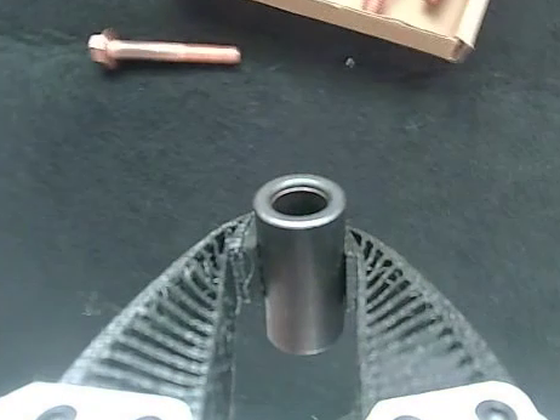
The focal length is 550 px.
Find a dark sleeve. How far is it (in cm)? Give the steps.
Pixel: (301, 283)
Opposite edges: (300, 174), (300, 355)
Size in pixels = 355 − 174 = 181 px
Physical size ≈ 4.2 cm
Depth = focal length × physical size / size in pixels = 550 × 4.2 / 181 = 12.8 cm
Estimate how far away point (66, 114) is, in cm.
31.5
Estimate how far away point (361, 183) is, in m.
0.280
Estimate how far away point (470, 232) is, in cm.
26.9
